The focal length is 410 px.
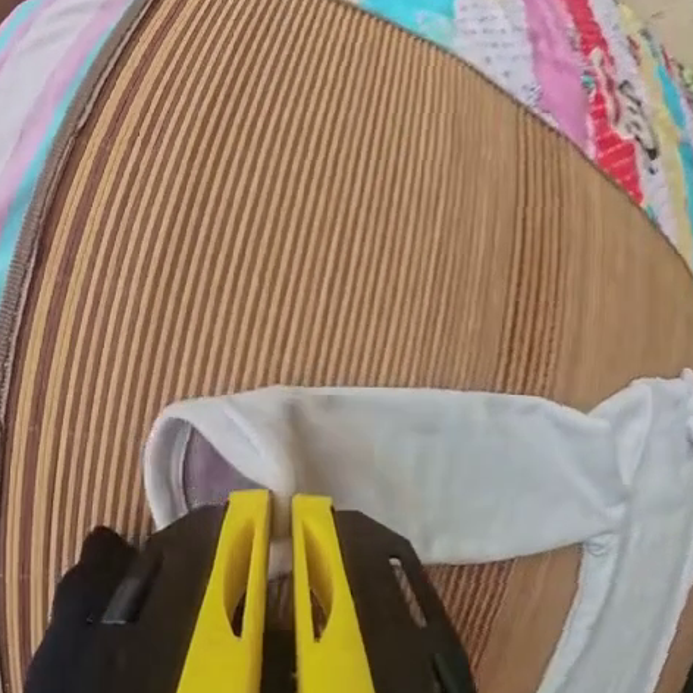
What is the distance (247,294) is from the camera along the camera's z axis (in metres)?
0.22

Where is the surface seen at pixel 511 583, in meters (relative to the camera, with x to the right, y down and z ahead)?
(0.144, 0.181, 0.287)

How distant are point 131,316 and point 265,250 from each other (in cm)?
7.8

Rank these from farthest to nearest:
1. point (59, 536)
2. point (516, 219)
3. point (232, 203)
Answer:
point (516, 219) → point (232, 203) → point (59, 536)

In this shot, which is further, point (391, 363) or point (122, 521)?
point (391, 363)

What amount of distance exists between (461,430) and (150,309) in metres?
0.19

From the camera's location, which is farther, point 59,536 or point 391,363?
point 391,363

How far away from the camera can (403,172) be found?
0.906 feet

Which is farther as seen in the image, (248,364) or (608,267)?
(608,267)

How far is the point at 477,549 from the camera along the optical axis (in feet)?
0.84

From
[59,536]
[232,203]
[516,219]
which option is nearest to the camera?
[59,536]

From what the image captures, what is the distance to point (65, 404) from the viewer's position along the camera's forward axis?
0.17m

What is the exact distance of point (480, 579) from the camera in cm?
27.2

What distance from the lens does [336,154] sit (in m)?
0.26

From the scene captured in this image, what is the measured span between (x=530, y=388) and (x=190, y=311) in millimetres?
246

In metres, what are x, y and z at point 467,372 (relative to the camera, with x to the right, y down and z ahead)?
(0.081, 0.014, 0.278)

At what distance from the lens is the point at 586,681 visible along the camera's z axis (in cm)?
32.5

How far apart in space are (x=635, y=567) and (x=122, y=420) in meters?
0.52

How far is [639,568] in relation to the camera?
36.9cm

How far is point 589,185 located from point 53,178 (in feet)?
1.43

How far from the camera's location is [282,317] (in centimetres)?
22.5

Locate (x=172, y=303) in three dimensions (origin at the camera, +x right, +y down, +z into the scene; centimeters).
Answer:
(-8.5, -2.6, 20.0)

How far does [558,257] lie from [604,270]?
75 millimetres
